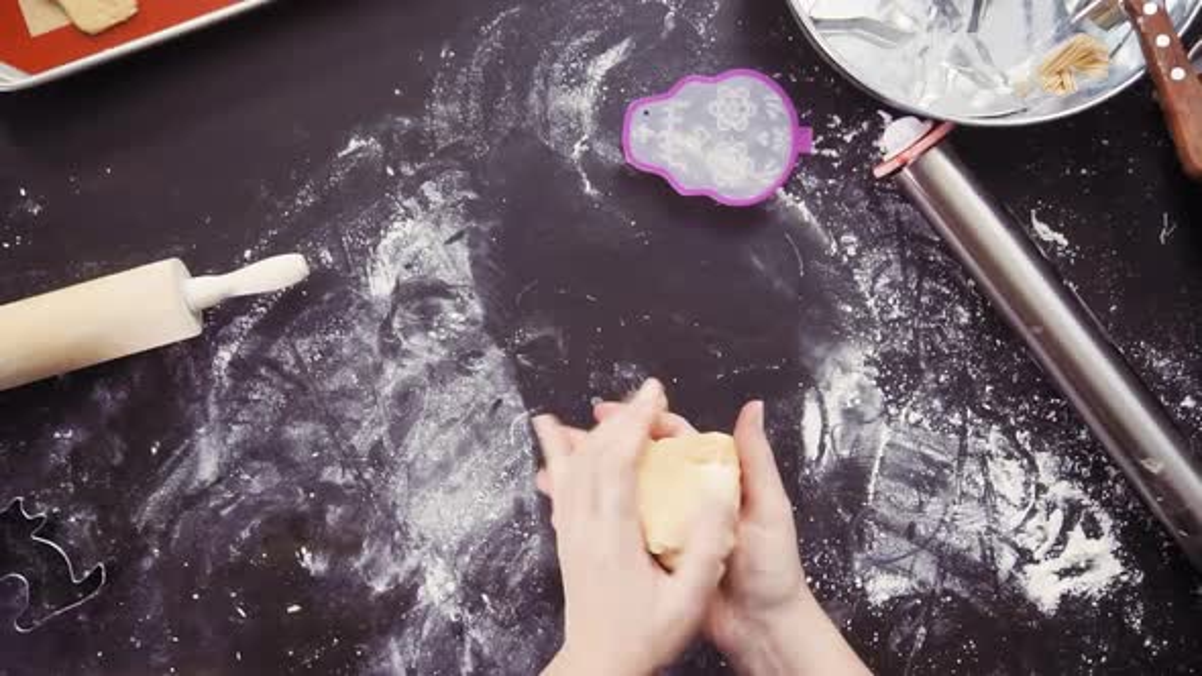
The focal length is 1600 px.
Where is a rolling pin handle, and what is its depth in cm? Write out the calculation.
Position in the image: (245, 282)
Edges: (184, 298), (308, 265)
Apparent size = sqrt((308 - 184)**2 + (298 - 265)**2) = 128 px
Real size ~ 7.5 cm
Depth = focal length * real size / apparent size = 1600 * 7.5 / 128 = 93.8 cm
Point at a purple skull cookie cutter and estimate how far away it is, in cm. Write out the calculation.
Position in the image: (718, 137)
Edges: (622, 133), (811, 141)
Apparent size = sqrt((811 - 622)**2 + (141 - 133)**2) = 189 px
Real size ~ 11.6 cm
Depth = focal length * real size / apparent size = 1600 * 11.6 / 189 = 98.2 cm
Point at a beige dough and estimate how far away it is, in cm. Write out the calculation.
Position in the image: (685, 487)
Edges: (648, 550), (718, 434)
Apparent size = sqrt((718 - 648)**2 + (550 - 434)**2) = 135 px
Real size ~ 7.2 cm
Depth = focal length * real size / apparent size = 1600 * 7.2 / 135 = 85.3 cm
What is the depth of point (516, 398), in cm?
97.5
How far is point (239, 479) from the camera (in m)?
0.97
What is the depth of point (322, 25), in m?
0.98
